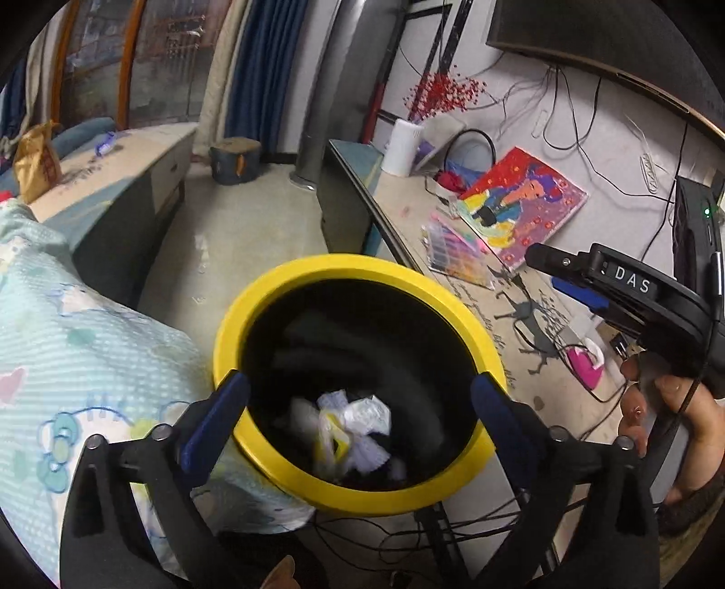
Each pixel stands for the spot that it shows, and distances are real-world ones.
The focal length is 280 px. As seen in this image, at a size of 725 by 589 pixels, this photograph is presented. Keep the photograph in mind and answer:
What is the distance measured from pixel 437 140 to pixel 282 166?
1300 mm

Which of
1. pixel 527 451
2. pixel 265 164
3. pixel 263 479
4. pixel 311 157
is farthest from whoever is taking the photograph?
pixel 265 164

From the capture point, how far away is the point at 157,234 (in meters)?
0.896

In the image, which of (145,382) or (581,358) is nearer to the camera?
(145,382)

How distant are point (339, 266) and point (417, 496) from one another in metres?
0.242

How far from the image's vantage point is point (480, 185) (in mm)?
716

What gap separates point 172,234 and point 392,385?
117.1cm

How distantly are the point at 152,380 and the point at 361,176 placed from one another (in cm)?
79.7

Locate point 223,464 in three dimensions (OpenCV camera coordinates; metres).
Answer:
(-0.076, 0.092, 0.119)

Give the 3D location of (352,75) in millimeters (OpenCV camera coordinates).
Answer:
(-46, -1263, 1216)

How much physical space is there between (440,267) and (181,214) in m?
1.297

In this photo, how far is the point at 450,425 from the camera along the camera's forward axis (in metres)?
0.281

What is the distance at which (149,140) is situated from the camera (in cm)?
77.5

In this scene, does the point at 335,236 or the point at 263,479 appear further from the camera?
the point at 335,236

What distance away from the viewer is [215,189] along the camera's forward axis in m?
1.388

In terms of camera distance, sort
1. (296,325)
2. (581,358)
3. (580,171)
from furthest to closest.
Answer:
(580,171) → (581,358) → (296,325)

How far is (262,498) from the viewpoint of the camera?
0.145 m

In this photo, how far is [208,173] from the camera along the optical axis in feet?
4.951

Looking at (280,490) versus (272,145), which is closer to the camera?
(280,490)

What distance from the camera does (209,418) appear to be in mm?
74

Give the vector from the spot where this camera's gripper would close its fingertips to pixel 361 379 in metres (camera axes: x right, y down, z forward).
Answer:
(0.002, 0.092, 0.286)

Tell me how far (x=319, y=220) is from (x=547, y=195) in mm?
1079

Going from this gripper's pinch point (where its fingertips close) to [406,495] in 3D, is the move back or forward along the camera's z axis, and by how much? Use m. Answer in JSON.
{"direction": "forward", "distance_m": 0.020}

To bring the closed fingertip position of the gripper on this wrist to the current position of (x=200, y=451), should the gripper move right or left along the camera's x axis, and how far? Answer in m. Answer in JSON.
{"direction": "left", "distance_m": 0.048}

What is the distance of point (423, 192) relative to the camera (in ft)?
2.677

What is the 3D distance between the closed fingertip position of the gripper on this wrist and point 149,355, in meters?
0.129

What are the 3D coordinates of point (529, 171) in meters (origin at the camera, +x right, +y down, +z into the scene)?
(0.460, -0.345, 0.603)
